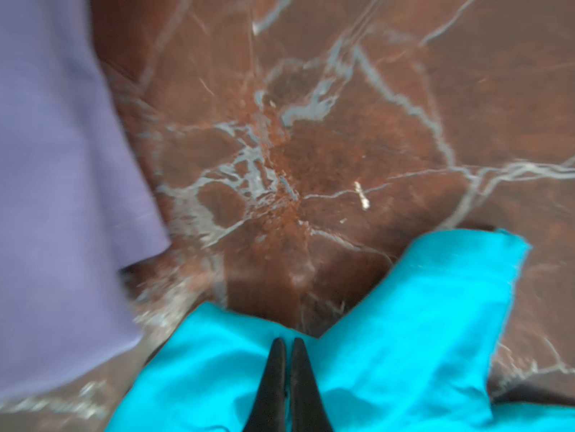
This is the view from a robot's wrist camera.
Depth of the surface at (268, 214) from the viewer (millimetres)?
about 103 millimetres

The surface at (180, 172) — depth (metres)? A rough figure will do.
about 0.10 metres

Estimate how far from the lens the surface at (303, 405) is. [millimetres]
about 63 millimetres

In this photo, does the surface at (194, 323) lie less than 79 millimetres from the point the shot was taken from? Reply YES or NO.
NO

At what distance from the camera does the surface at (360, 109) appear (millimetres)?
about 95 millimetres

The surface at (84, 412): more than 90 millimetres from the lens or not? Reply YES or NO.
YES

